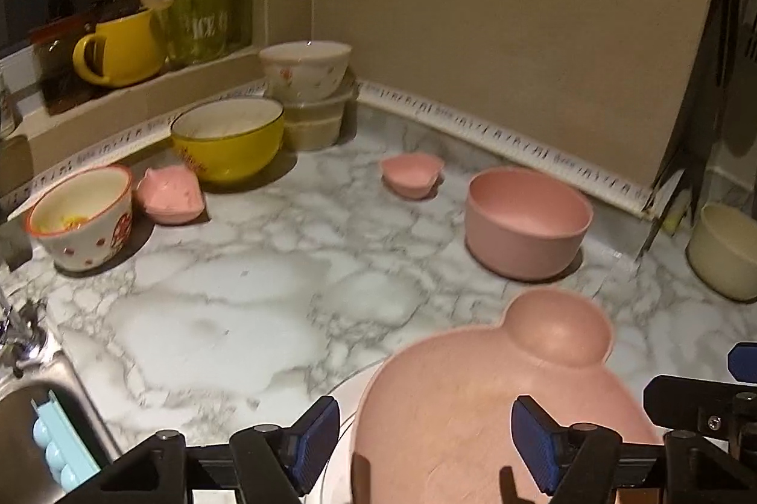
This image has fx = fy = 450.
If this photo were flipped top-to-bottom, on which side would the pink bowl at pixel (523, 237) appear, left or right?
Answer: Right
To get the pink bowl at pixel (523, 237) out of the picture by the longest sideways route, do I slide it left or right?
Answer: Left
